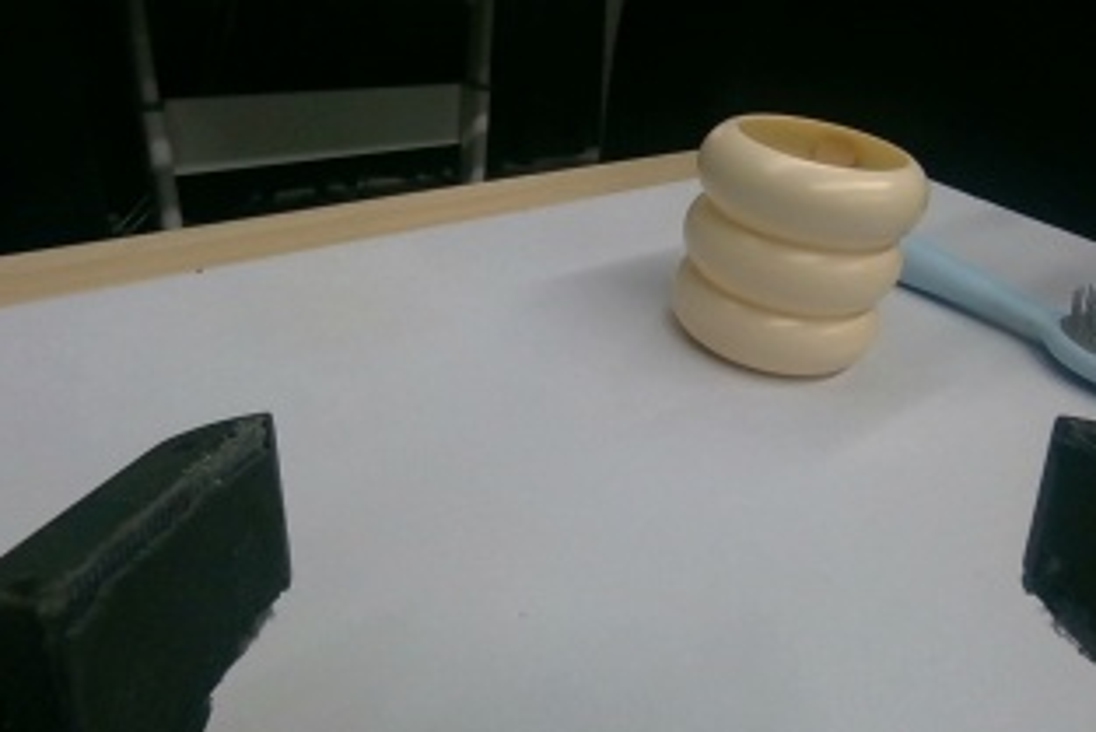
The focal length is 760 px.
gripper opening for the cream container at <800, 239> ... 101 mm
the cream container at <800, 239> depth estimate ... 316 mm
